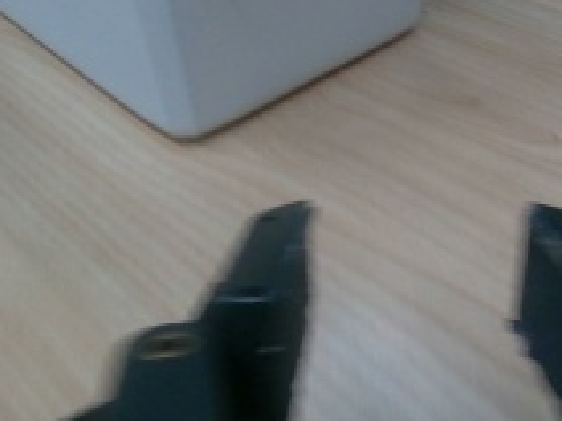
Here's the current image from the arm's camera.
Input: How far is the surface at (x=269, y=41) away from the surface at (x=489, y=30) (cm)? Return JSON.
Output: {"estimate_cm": 14}
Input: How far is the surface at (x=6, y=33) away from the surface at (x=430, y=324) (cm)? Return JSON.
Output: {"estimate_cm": 28}
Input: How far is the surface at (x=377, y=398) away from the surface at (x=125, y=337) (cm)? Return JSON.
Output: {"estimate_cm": 8}
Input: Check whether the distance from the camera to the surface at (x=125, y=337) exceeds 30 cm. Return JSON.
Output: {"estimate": false}
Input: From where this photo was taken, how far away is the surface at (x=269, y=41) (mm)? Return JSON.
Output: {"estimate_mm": 237}
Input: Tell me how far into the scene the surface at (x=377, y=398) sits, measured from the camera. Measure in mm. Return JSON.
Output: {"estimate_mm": 157}
